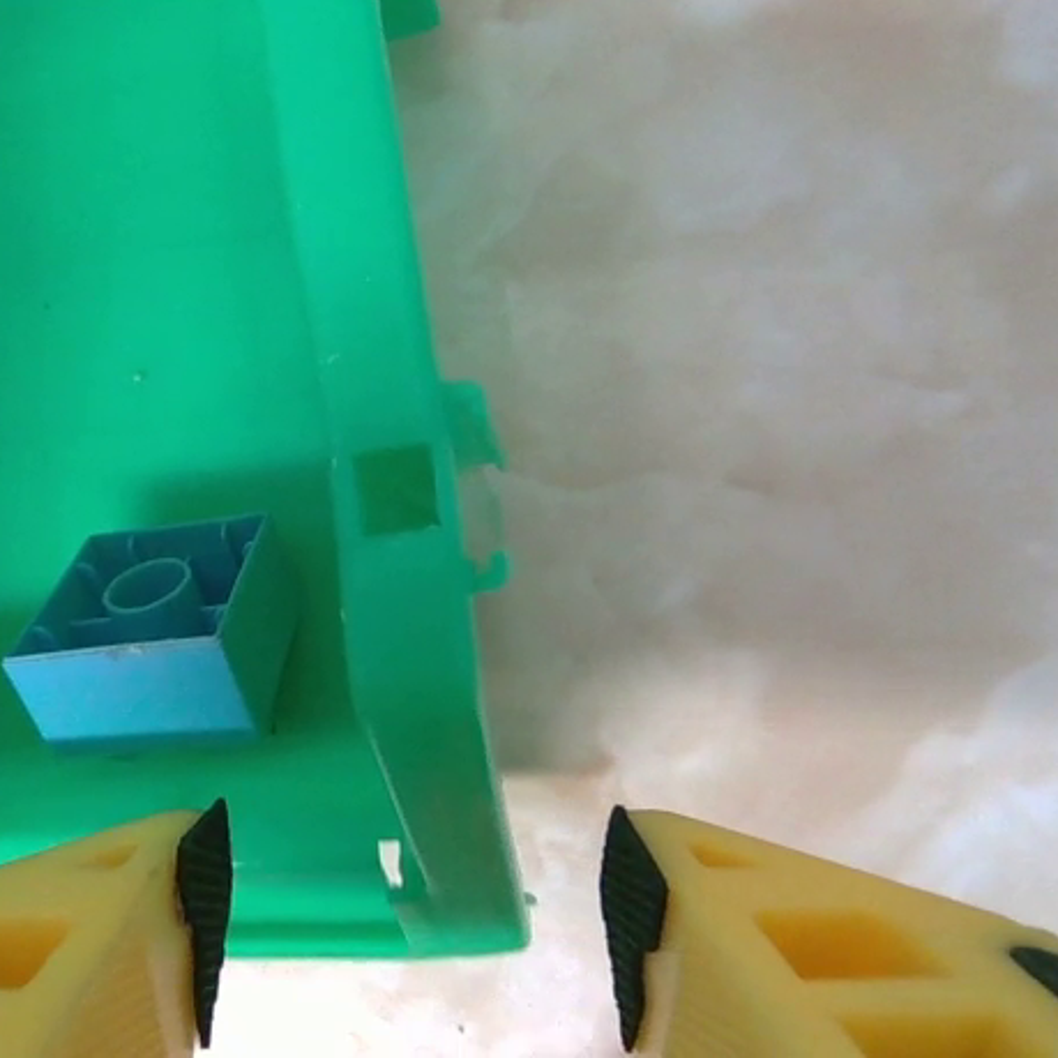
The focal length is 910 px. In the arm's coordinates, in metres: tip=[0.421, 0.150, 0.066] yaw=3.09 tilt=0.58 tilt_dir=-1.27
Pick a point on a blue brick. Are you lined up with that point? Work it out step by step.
Blue brick: pixel (144, 630)
Spot straight below the gripper: (417, 852)
Error right in the picture ≈ -0.043 m
Error up in the picture ≈ 0.023 m
Picture right, in the arm's axes = (cos(yaw), sin(yaw)) = (cos(3.09), sin(3.09)) = (-0.999, 0.052)
Picture up, in the arm's axes = (-sin(yaw), cos(yaw)) = (-0.052, -0.999)
Move = error right · picture right + error up · picture up = -0.043 · (-0.999, 0.052) + 0.023 · (-0.052, -0.999) = (0.042, -0.025) m
New position = tip + move = (0.421, 0.150) + (0.042, -0.025) = (0.463, 0.125) m
Length of the move = √(0.042² + (-0.025)²) = 0.049 m
Lined up (within 0.02 m)? 0.049 ≥ 0.02, so no
